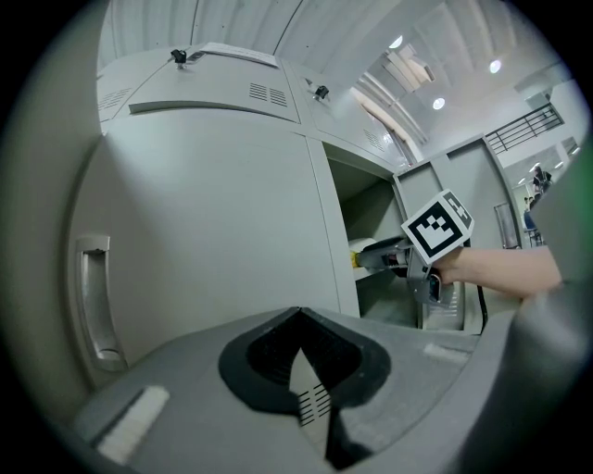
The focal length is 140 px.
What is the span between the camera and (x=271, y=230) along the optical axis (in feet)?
0.406

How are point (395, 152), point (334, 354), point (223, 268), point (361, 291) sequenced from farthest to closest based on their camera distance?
point (361, 291) > point (395, 152) > point (223, 268) > point (334, 354)

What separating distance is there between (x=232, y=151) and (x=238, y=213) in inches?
2.79

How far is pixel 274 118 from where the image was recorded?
162 millimetres

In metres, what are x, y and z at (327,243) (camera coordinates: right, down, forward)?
(0.033, 0.005, 0.149)

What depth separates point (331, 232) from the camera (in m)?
0.156

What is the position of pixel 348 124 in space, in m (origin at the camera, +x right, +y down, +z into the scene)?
(0.120, -0.267, 0.261)

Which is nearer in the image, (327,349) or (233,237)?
(327,349)

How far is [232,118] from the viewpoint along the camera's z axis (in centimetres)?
13.0

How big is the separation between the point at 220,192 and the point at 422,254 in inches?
9.21

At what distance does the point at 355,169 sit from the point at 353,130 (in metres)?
0.101

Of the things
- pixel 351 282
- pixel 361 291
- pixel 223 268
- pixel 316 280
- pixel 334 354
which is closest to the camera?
pixel 334 354

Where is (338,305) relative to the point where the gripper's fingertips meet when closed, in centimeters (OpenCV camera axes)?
(3.6, 1.8, 2.7)

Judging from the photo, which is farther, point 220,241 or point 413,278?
point 413,278

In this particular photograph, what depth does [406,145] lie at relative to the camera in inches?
144.36

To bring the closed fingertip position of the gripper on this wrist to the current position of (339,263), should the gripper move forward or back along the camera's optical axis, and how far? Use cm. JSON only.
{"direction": "forward", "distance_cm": 4.2}

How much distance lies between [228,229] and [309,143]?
0.544 feet

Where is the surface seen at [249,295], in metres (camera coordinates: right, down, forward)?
(-0.037, 0.045, 0.102)

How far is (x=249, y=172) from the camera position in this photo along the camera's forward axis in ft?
0.413

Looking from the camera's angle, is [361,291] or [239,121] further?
[361,291]

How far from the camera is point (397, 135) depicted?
3.482 meters

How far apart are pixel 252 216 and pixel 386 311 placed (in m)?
0.493

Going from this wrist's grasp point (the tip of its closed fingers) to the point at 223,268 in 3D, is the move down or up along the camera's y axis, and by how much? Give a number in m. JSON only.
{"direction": "up", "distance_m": 0.031}

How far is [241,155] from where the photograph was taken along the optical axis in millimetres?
126

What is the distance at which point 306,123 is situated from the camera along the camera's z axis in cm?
19.0

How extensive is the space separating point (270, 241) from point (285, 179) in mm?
72

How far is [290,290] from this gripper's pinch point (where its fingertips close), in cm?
1.8
